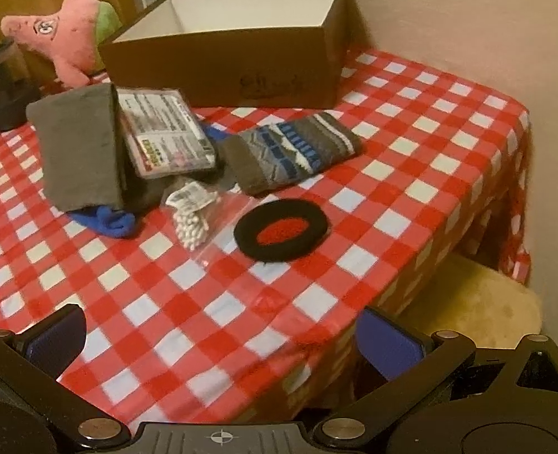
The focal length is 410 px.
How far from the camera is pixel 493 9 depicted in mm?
441

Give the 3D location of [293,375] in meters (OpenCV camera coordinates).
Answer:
(0.014, 0.116, 0.312)

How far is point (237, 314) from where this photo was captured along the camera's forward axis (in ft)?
1.105

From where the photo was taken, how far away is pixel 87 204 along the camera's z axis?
41.1 cm

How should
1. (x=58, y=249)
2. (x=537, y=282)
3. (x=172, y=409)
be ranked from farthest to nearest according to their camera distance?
(x=537, y=282) > (x=58, y=249) > (x=172, y=409)

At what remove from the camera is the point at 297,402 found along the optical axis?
1.147ft

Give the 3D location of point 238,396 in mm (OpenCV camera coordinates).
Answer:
(-26, 124, 286)

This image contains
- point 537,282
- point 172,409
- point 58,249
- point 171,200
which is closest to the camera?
point 172,409

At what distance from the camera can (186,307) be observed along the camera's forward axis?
0.349 meters

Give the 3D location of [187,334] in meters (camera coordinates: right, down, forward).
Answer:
(-0.073, 0.088, 0.327)

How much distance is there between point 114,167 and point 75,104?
8.6 cm

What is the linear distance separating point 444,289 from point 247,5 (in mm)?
569

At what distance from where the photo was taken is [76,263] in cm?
40.0

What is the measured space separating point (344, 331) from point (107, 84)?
12.62 inches

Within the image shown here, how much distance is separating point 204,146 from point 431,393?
41.7cm

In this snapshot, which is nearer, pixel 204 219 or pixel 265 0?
pixel 204 219

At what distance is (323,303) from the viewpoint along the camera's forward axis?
33.2 centimetres

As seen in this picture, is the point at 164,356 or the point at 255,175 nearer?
the point at 164,356

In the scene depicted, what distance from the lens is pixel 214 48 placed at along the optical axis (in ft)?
1.622

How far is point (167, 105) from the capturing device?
1.550 feet

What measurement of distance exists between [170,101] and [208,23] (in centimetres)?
32.7

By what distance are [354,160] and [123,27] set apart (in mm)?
437
